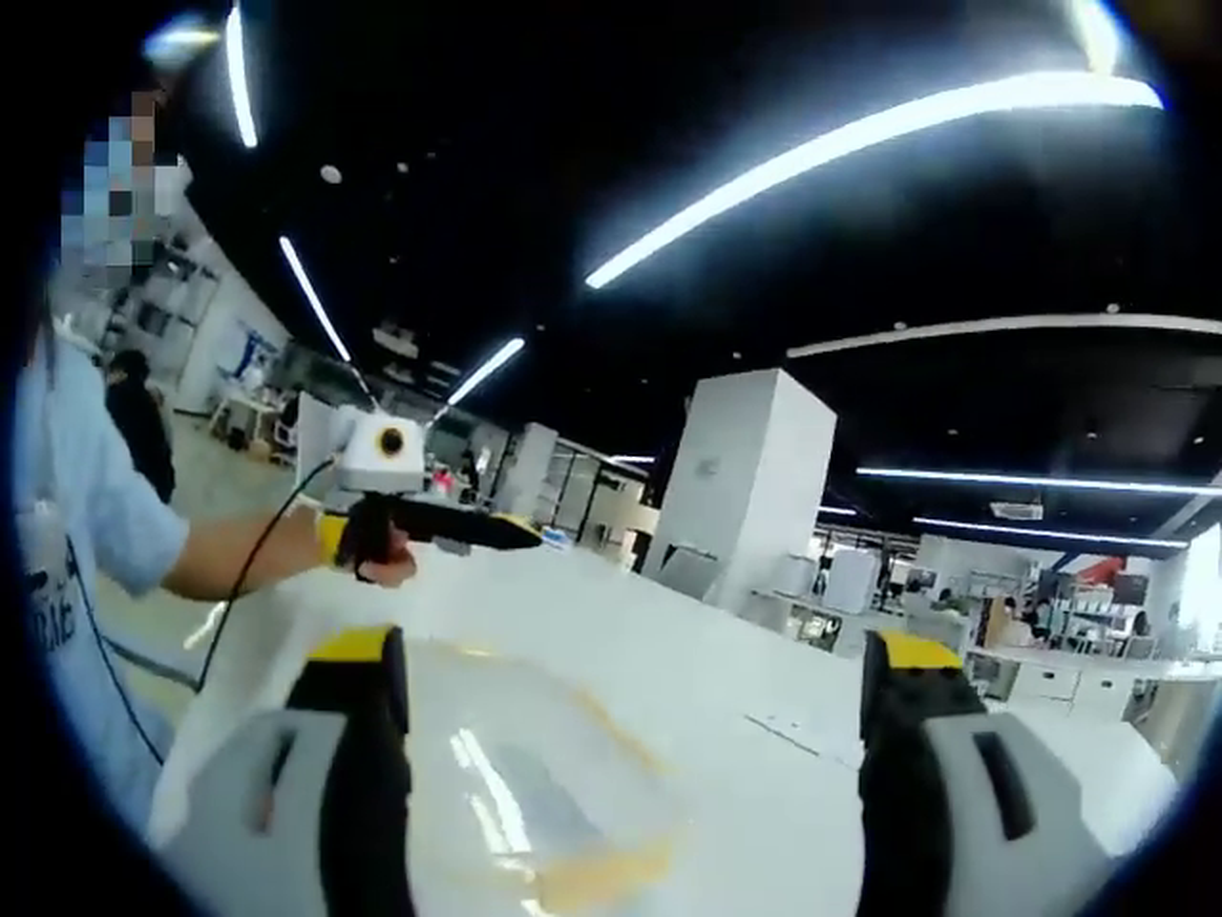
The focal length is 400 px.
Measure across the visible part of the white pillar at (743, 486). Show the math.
Physical size ≈ 137.2 cm
Edges: (674, 467), (816, 507)
Size in pixels = sqrt((816 - 674)^2 + (507 - 467)^2) = 148 px
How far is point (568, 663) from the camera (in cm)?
47.7
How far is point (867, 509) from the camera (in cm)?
538.3
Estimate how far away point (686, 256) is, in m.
2.608
